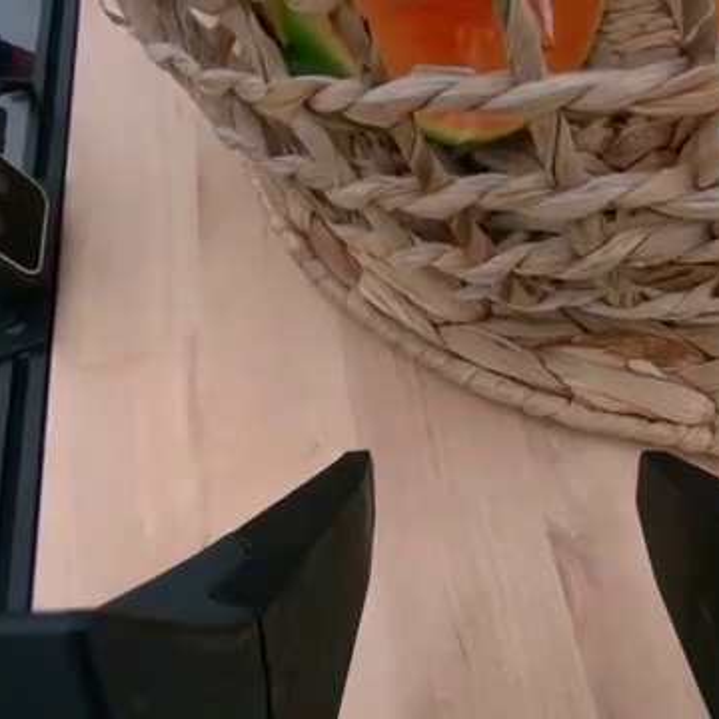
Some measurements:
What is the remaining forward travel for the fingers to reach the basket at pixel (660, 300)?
1.8 inches.

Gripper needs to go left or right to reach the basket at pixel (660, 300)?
Right.

